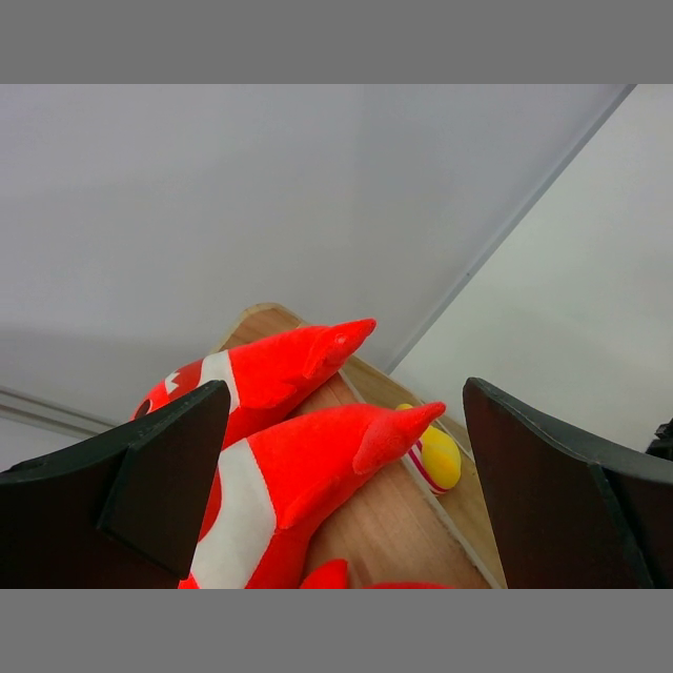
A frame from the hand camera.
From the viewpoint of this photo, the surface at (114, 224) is 0.55 m away.
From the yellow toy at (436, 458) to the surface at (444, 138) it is 0.56 m.
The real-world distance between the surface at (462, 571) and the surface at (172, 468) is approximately 0.18 m.
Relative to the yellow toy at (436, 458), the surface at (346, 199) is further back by 0.26 m.
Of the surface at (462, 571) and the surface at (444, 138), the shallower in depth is the surface at (462, 571).
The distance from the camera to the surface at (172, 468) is 0.10 m.
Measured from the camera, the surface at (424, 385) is 0.82 m away.
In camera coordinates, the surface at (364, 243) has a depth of 0.74 m.
